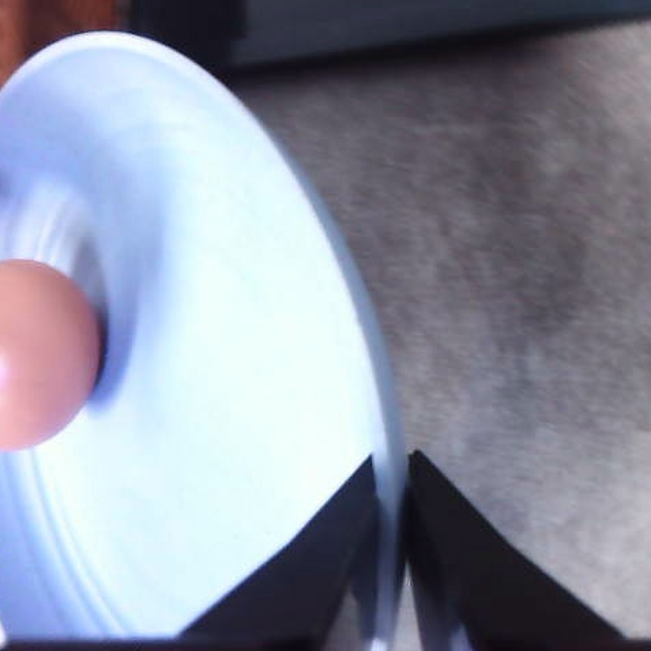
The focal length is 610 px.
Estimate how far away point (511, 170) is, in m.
0.17
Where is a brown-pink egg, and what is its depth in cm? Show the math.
Location: (23, 337)
Edges: (23, 260), (23, 447)
Size in pixels = 447 - 260 = 187 px
Physical size: about 5.4 cm
Depth = focal length * physical size / size in pixels = 610 * 5.4 / 187 = 17.6 cm
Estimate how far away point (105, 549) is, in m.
0.20
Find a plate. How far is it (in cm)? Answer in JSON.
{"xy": [120, 170], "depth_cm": 16.8}
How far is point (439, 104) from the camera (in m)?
0.19
